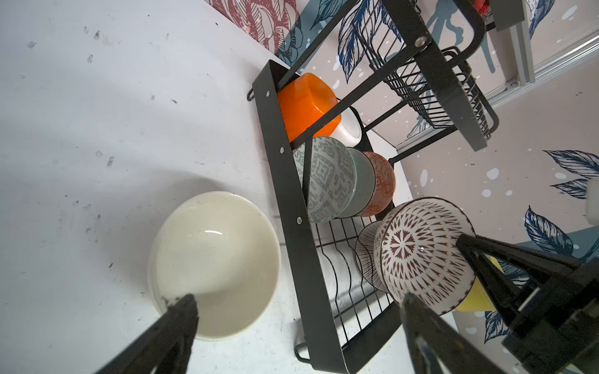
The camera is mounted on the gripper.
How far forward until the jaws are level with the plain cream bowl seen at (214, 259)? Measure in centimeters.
11.3 centimeters ahead.
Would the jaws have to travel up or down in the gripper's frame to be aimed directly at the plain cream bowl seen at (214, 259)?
The gripper should go down.
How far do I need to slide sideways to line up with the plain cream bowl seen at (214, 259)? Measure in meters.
Something like 0.091 meters to the left.
